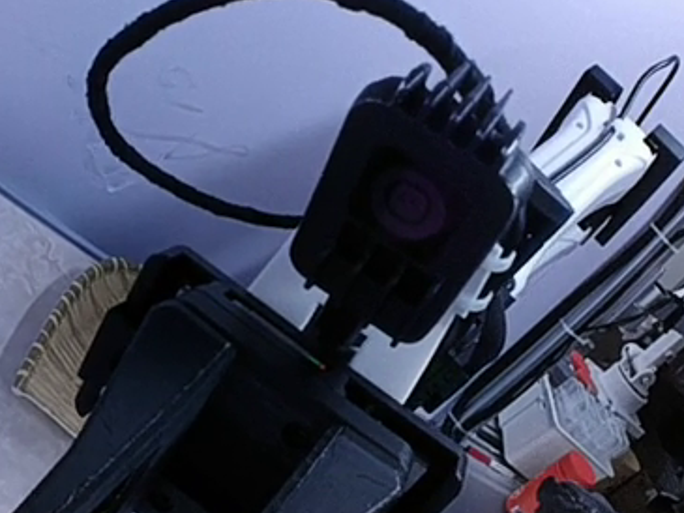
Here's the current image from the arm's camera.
How far is pixel (60, 199) from where the picture was taken?
Answer:
65.8 centimetres
Can you tell me whether pixel (454, 236) or pixel (19, 448) is closer to the camera?
Answer:
pixel (454, 236)
does pixel (220, 397) sit further than 8 centimetres away from the lens
(Y/N)
Answer:
Y
Can you tell how far pixel (499, 8) is from the camera?
Answer:
57.1 centimetres
How far does the camera sit from pixel (240, 410)?
Answer:
15.3 centimetres
Give me the depth of pixel (270, 165).
Answer:
64.5 centimetres
how far apart pixel (220, 397) and pixel (240, 410)
Answer:
0.6 centimetres
Tell me how far it is between pixel (270, 165) and pixel (19, 448).
Answer:
36.2 centimetres
